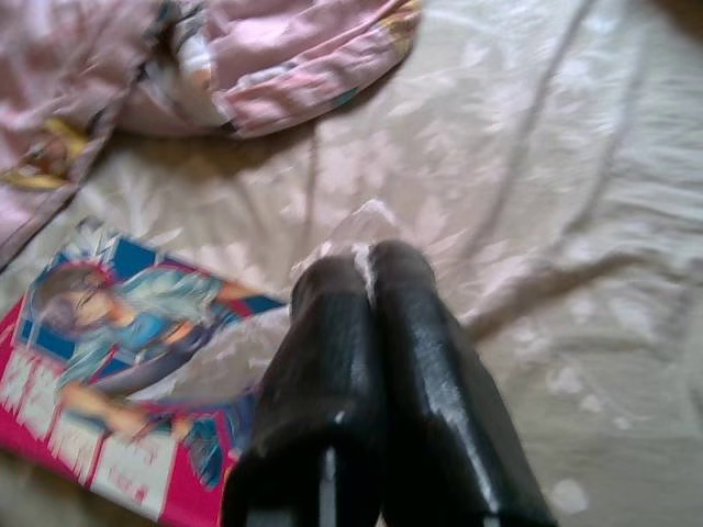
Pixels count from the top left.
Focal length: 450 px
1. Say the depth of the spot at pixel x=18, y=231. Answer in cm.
32.7 cm.
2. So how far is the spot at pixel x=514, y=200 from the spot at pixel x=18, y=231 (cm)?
41.0 cm.
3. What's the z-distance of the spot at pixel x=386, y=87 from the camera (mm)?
455 mm.
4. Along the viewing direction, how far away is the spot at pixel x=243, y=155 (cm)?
39.9 cm.
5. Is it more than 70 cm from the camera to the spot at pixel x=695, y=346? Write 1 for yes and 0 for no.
0
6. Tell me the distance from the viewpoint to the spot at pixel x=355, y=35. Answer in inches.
17.5 in.
